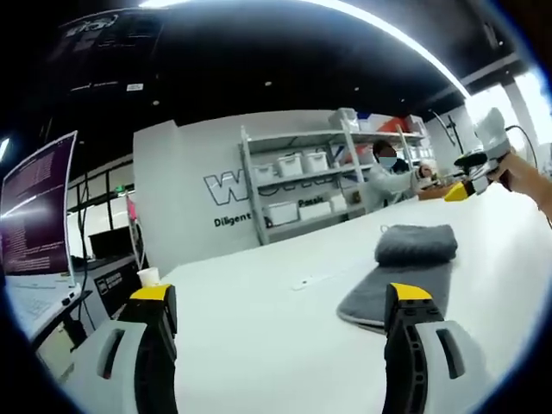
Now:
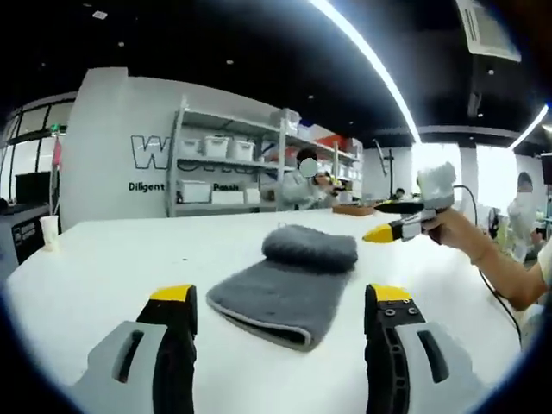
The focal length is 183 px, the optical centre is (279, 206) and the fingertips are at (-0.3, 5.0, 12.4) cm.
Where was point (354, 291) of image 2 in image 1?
[460, 278]
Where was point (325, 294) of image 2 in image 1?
[437, 286]
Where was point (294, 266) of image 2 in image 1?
[407, 266]
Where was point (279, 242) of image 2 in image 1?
[390, 247]
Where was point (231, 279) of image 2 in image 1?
[355, 291]
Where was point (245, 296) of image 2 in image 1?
[373, 303]
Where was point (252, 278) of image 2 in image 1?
[373, 285]
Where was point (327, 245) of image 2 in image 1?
[430, 239]
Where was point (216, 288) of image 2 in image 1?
[345, 302]
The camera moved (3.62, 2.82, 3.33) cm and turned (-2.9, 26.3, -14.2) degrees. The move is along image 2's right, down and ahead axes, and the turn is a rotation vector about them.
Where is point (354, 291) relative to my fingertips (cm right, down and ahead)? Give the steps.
In image 1: (460, 278)
Lens distortion: too large to triangulate
Estimated depth: about 24.6 cm
Right of the camera: about 11.8 cm
Down from the camera: about 13.3 cm
Offset = (right, down, depth) - fingertips = (11.8, 13.3, 24.6) - (-0.3, 5.0, 12.4) = (12.1, 8.3, 12.2) cm
Between the fingers? no
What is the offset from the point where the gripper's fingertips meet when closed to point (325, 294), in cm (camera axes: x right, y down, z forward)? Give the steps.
In image 1: (437, 286)
Lens distortion: too large to triangulate
Estimated depth: about 23.0 cm
Right of the camera: about 6.5 cm
Down from the camera: about 12.3 cm
Offset = (right, down, depth) - fingertips = (6.5, 12.3, 23.0) - (-0.3, 5.0, 12.4) = (6.8, 7.3, 10.6) cm
Between the fingers? no
